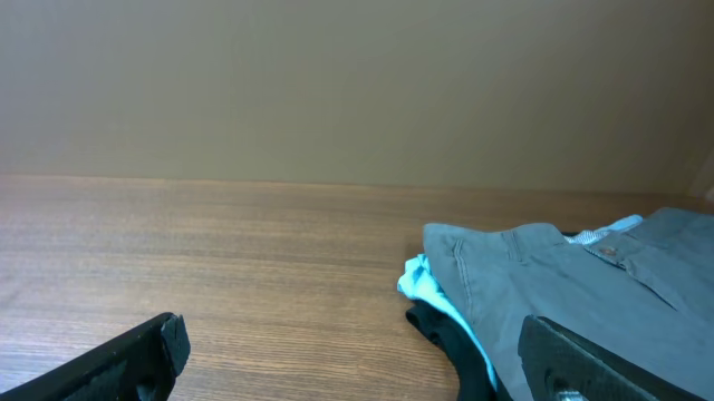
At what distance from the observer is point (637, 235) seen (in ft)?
1.475

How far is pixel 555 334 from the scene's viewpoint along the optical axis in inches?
3.20

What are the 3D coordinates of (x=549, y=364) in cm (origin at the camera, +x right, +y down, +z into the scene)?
(4.5, 3.8, 8.3)

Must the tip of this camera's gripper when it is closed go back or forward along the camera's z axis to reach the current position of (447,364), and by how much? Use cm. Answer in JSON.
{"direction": "forward", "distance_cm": 20.6}

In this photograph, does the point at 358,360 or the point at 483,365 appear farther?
the point at 358,360

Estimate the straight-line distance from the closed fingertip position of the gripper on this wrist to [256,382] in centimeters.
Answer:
23.3

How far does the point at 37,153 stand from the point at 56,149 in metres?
0.039

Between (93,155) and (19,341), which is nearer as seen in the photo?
(19,341)

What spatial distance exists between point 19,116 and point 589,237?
35.29 inches

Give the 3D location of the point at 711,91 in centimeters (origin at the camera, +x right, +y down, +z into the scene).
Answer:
(52.2, -15.7, 52.5)

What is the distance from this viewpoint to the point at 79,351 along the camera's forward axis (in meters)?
0.311

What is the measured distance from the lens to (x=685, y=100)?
0.533m

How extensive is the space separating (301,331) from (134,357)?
274mm

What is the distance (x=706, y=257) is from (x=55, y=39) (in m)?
0.923

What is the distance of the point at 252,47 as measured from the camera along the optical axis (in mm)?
537

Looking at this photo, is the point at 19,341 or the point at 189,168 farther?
the point at 189,168

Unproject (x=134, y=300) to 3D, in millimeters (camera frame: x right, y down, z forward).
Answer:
(-225, 104, 369)

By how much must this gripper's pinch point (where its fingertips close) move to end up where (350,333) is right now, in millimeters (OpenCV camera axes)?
(-2, 88, 236)

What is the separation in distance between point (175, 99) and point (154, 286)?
1.086ft

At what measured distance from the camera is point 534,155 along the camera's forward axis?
0.589 meters

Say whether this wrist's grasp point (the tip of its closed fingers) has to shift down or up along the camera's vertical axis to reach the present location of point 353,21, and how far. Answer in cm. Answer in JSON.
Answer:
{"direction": "up", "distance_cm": 28.7}

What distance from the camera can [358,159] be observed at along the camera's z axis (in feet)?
2.009

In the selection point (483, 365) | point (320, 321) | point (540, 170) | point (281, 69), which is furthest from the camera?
point (540, 170)

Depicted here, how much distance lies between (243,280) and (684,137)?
0.682 m

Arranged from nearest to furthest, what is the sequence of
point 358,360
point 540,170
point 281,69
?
point 358,360
point 281,69
point 540,170

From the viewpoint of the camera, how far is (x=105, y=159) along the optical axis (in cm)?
64.4

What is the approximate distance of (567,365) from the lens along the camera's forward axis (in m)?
0.076
